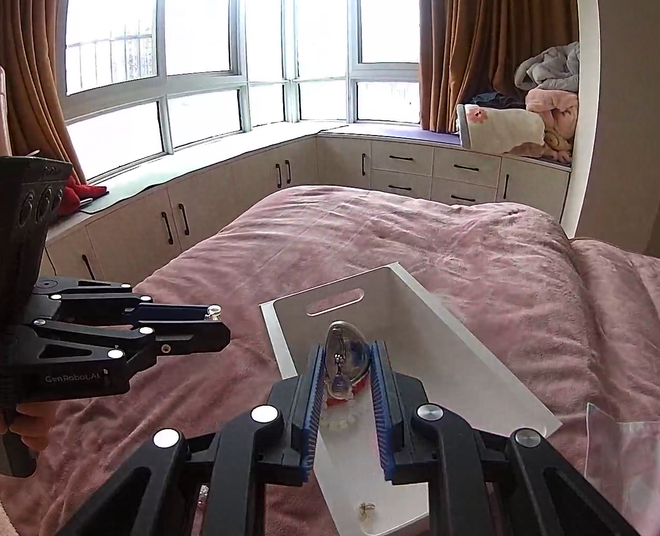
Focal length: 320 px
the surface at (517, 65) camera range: 140cm.
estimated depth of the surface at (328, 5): 188cm.
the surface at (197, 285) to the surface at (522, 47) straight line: 212cm.
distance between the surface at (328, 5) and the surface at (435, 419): 274cm.
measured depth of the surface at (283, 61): 223cm.
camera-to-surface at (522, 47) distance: 135cm.
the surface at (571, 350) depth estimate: 30cm.
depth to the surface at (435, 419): 7cm.
